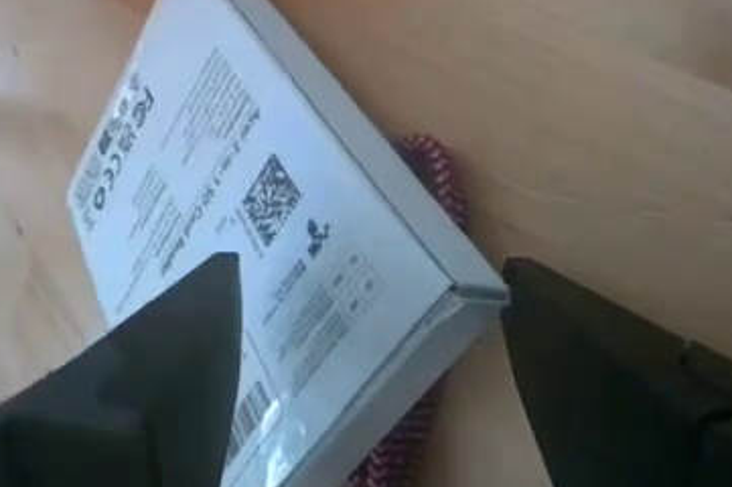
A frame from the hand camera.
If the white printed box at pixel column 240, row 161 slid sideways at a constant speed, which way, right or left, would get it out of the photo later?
Right.

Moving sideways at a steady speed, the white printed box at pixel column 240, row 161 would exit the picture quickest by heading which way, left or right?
Left.

